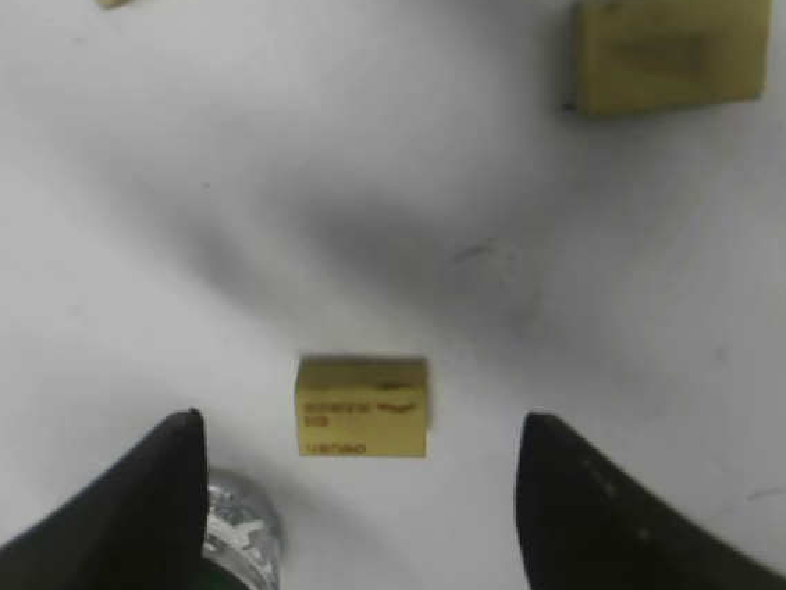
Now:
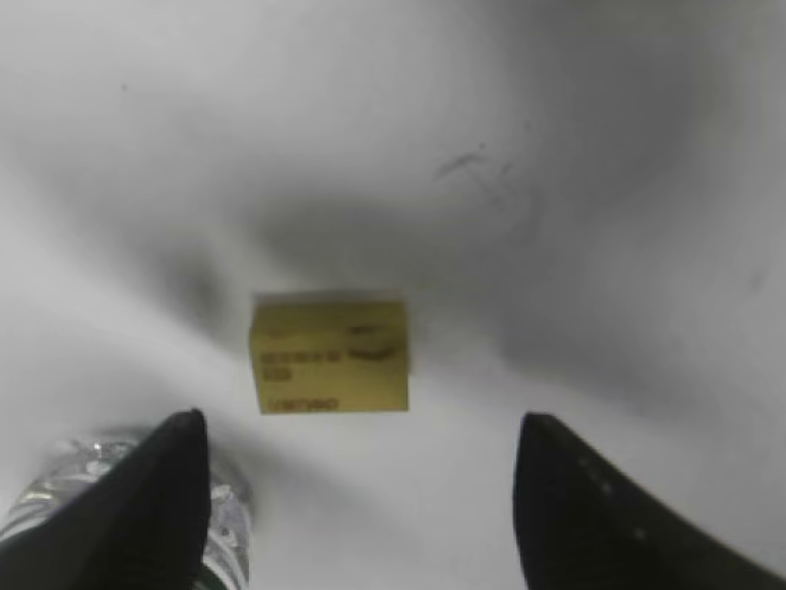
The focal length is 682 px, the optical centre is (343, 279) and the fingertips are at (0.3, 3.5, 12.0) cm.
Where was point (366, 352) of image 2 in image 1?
[392, 405]
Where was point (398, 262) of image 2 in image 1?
[422, 330]
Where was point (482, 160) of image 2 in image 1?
[491, 250]
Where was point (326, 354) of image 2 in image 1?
[357, 405]
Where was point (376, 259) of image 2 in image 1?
[403, 327]
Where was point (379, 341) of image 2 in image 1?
[403, 396]
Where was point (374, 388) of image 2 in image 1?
[397, 436]
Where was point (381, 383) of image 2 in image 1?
[403, 432]
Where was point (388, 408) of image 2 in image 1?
[408, 454]
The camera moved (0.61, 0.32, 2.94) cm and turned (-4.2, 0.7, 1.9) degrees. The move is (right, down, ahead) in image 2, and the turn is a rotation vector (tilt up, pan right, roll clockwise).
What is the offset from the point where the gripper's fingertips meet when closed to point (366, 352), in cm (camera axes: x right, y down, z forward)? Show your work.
Same point in image 1: (392, 405)
Lens distortion: small
Without the rotation = (392, 405) rotated by (4.2, -0.7, -1.9) degrees = (386, 352)
Disparity in x = 386 − 366 = 20 px
Pixels from centre = 386 − 343 = 43 px
Depth = (focal length × move right − pixels from centre × move ahead) ÷ disparity = (682 × 0.61 − 43 × 2.94) ÷ 20 = (416.02 − 126.42) ÷ 20 = 289.6 ÷ 20 = 14.5 cm
Right of the camera = (x − centre x) × depth ÷ focal length = (366 − 343) × 14.5 ÷ 682 = 0.5 cm
Down from the camera = (y − centre y) × depth ÷ focal length = (352 − 279) × 14.5 ÷ 682 = 1.6 cm
From the fingertips = (right, down, depth) − fingertips = (0.5, 1.6, 14.5) − (0.3, 3.5, 12.0) = (0.2, -1.9, 2.5) cm
Between the fingers? no
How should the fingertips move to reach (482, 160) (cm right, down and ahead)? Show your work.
Same point in image 1: (491, 250)
Lens distortion: small
Without the rotation = (491, 250) rotated by (4.2, -0.7, -1.9) degrees = (481, 195)
Disparity in y = 195 − 160 = 35 px
Pixels from centre = 195 − 279 = -84 px
Depth = (focal length × move down − pixels from centre × move ahead) ÷ disparity = (682 × 0.32 − (-84) × 2.94) ÷ 35 = (218.24 − (-246.96)) ÷ 35 = 465.2 ÷ 35 = 13.3 cm
Right of the camera = (x − centre x) × depth ÷ focal length = (482 − 343) × 13.3 ÷ 682 = 2.7 cm
Down from the camera = (y − centre y) × depth ÷ focal length = (160 − 279) × 13.3 ÷ 682 = -2.3 cm
From the fingertips = (right, down, depth) − fingertips = (2.7, -2.3, 13.3) − (0.3, 3.5, 12.0) = (2.4, -5.8, 1.3) cm
Between the fingers? no
